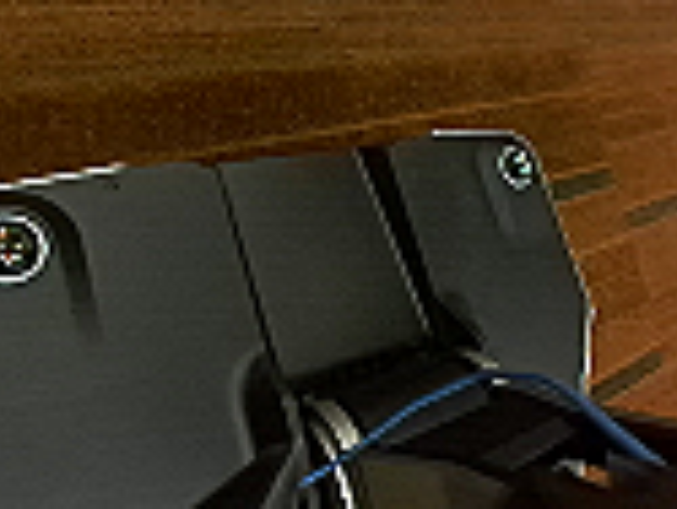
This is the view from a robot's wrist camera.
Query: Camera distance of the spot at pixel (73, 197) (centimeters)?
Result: About 43.2 centimeters.
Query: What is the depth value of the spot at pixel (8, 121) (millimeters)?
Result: It's about 688 millimeters away.
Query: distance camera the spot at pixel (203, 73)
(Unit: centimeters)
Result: It's roughly 75.8 centimeters from the lens.
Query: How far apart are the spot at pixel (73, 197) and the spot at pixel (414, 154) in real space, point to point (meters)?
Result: ~0.350 meters
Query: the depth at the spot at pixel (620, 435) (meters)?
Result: That's 0.235 meters.
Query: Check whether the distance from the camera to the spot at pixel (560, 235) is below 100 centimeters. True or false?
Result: true
